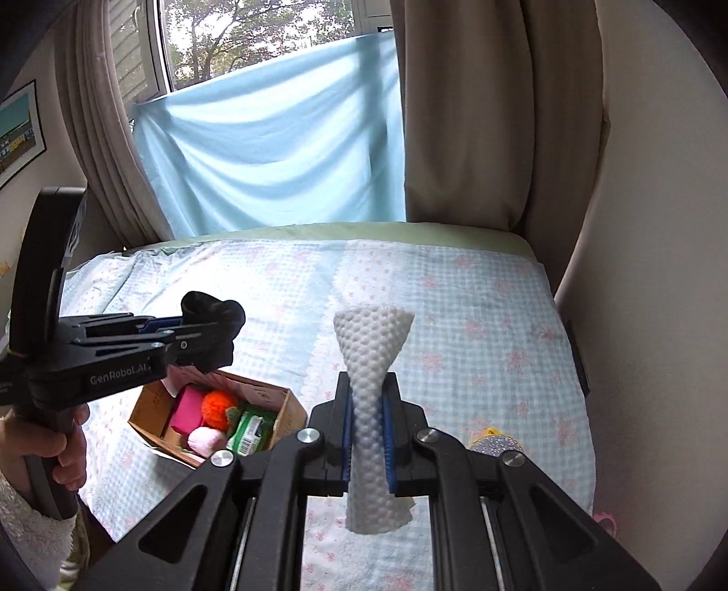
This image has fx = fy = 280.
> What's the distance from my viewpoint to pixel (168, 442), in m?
0.414 meters
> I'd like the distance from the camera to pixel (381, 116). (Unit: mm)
776 millimeters
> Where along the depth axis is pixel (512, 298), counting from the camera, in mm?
575 millimeters
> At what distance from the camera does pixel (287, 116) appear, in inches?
31.5 inches
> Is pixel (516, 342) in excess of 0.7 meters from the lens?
no
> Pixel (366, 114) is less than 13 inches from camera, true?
no
